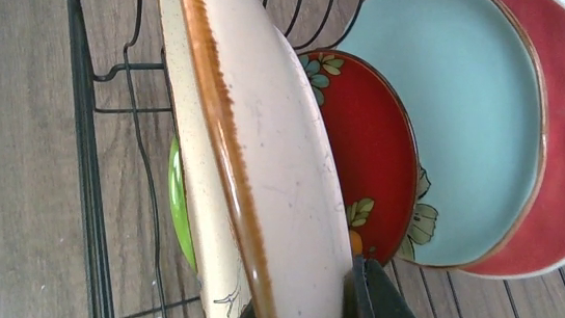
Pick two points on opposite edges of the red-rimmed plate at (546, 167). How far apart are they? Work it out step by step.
Actual size: about 16.7 cm
Opposite edges: (538, 273), (560, 0)
Apparent size = sqrt((560 - 538)^2 + (273 - 0)^2) = 274 px
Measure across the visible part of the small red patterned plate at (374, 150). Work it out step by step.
Actual size: about 12.5 cm
Opposite edges: (344, 52), (399, 249)
Apparent size = sqrt((399 - 344)^2 + (249 - 52)^2) = 205 px
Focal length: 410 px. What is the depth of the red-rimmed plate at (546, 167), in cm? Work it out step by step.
Distance from the camera = focal length * actual size / apparent size = 410 * 16.7 / 274 = 25.0 cm
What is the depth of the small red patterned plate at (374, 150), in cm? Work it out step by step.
Distance from the camera = focal length * actual size / apparent size = 410 * 12.5 / 205 = 25.0 cm
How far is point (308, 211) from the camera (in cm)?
7.5
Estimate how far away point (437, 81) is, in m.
0.270
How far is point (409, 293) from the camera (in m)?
0.364
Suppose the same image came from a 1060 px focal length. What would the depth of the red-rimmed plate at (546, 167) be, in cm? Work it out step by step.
Distance from the camera = focal length * actual size / apparent size = 1060 * 16.7 / 274 = 64.6 cm
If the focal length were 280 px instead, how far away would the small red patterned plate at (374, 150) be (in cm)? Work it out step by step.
Distance from the camera = focal length * actual size / apparent size = 280 * 12.5 / 205 = 17.1 cm
